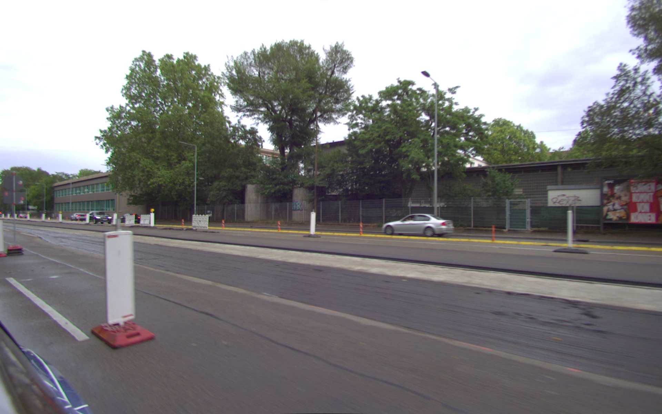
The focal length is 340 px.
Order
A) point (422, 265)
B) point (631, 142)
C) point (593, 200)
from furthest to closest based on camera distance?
point (593, 200), point (631, 142), point (422, 265)

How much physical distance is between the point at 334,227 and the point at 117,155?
36.2 metres

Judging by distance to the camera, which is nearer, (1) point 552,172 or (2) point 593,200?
(2) point 593,200

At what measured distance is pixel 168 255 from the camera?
13.0m

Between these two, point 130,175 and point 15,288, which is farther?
point 130,175

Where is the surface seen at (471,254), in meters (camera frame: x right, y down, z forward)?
(4.21, 1.37, 9.94)

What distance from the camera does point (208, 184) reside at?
172 ft

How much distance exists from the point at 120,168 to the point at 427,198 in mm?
44309

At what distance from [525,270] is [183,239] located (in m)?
17.0

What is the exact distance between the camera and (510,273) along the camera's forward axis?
25.6ft

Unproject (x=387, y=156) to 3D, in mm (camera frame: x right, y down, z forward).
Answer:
(5719, -4458, 31754)

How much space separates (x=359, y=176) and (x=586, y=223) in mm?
16713

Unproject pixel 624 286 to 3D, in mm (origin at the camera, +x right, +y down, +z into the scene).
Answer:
(5534, 1455, 6370)

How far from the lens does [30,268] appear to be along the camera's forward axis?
406 inches

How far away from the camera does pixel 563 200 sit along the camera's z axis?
22048 mm

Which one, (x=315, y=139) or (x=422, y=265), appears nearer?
(x=422, y=265)

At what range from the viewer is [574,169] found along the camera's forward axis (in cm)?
3042

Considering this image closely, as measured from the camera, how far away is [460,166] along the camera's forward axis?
2569 centimetres

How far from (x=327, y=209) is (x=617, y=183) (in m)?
24.0

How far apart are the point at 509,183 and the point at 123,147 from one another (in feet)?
166

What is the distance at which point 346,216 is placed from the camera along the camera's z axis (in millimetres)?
33682

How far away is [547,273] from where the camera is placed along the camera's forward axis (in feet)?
24.1

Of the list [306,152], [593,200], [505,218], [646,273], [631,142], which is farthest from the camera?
[306,152]
